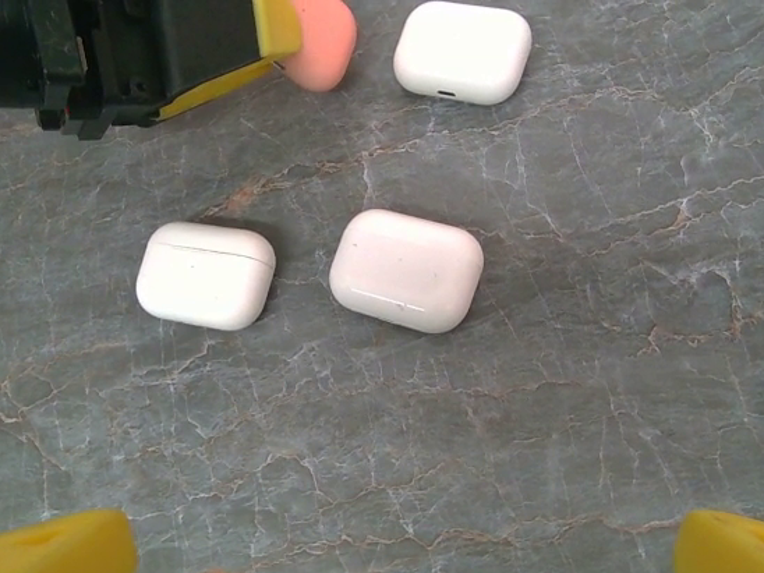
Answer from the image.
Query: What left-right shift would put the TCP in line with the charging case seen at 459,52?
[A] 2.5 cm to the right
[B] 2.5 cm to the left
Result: A
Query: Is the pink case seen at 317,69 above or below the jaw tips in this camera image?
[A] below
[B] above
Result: B
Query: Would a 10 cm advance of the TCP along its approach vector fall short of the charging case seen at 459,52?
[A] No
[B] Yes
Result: B
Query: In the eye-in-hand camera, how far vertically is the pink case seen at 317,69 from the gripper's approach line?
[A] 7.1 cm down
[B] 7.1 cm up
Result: B
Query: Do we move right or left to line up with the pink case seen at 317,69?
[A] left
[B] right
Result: A
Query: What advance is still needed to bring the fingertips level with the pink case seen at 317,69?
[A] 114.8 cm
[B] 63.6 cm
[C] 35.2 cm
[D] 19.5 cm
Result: D
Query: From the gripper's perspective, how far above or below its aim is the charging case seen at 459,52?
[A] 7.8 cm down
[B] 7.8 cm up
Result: B
